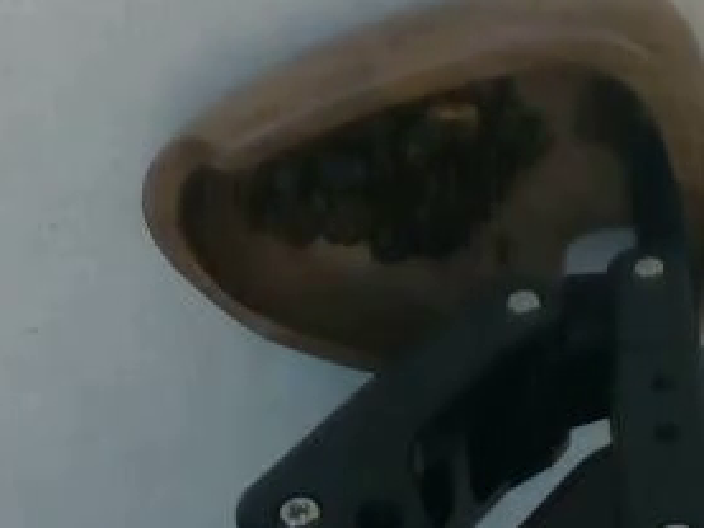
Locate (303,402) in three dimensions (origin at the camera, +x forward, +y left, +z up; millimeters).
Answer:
(325, 10, -29)

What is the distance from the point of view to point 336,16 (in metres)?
0.27

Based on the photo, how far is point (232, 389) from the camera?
0.33 m

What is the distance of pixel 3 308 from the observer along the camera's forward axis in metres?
0.33

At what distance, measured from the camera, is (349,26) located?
0.901ft

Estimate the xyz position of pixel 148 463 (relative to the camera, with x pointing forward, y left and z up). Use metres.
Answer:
(0.347, 0.045, -0.044)

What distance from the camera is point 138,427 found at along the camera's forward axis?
341mm

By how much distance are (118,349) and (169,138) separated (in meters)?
0.06

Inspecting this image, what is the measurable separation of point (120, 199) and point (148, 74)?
29 millimetres

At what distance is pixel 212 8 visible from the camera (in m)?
0.28

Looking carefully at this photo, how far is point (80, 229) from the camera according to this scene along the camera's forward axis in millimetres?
314

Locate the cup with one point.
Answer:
[405, 158]

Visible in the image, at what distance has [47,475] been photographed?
356 millimetres
